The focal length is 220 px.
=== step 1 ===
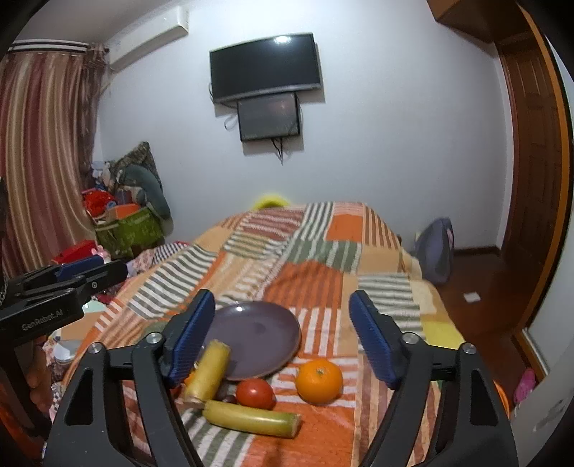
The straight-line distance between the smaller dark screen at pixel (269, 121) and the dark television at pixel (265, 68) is 379mm.
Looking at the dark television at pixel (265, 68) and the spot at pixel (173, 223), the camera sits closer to the dark television at pixel (265, 68).
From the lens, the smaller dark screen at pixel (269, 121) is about 1265mm away.
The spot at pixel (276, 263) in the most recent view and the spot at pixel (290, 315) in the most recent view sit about 205mm from each other.
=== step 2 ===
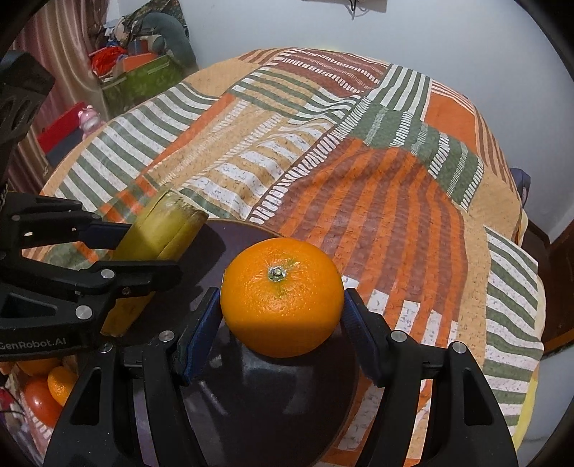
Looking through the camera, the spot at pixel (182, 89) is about 283mm away.
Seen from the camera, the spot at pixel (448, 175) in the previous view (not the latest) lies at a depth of 1259mm.
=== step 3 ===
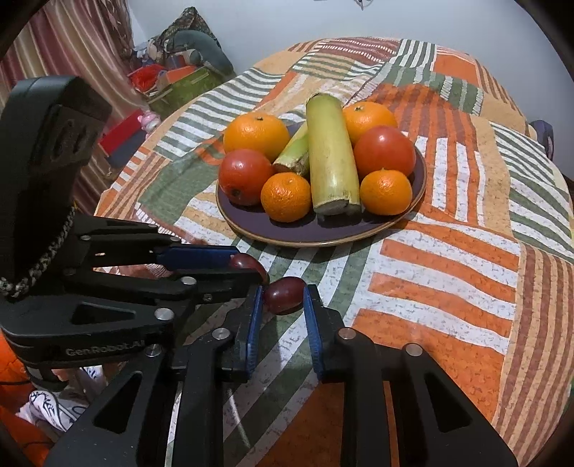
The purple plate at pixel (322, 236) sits 140mm from the camera.
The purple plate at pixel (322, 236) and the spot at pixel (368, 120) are 118mm apart.
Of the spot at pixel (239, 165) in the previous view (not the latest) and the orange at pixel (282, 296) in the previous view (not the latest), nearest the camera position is the orange at pixel (282, 296) in the previous view (not the latest).
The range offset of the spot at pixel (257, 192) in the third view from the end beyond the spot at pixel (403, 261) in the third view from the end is 975mm.
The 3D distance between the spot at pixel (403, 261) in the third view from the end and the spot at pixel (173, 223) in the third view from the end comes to 1742mm.
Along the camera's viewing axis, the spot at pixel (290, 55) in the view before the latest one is 326mm out.
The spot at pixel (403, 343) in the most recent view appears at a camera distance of 97mm.
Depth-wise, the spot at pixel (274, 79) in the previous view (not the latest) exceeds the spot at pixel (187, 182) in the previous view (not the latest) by 91mm.
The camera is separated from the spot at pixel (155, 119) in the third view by 771mm.
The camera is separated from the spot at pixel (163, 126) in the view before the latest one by 265mm.
